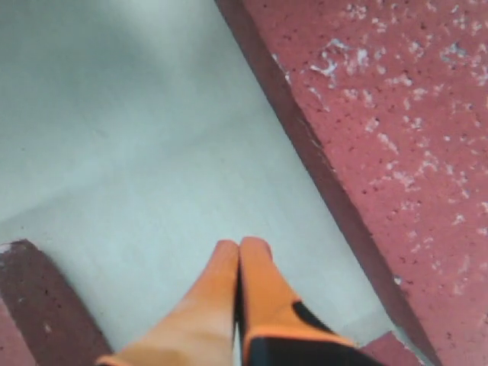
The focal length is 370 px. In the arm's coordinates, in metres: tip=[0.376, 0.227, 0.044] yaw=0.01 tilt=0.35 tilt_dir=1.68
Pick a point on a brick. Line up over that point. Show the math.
Brick: pixel (374, 85)
Where the gripper would land: (244, 232)
Error right in the picture ≈ 0.046 m
Error up in the picture ≈ 0.062 m
Picture right, in the arm's axes = (cos(yaw), sin(yaw)) = (cos(0.01), sin(0.01)) = (1.000, 0.010)
Picture up, in the arm's axes = (-sin(yaw), cos(yaw)) = (-0.010, 1.000)
Move = error right * picture right + error up * picture up = 0.046 * (1.000, 0.010) + 0.062 * (-0.010, 1.000) = (0.045, 0.062) m
New position = tip + move = (0.376, 0.227) + (0.045, 0.062) = (0.421, 0.289) m
Length of the move = sqrt(0.045^2 + 0.062^2) = 0.077 m
Lined up to begin with (within 0.02 m)? 0.077 >= 0.02, so no
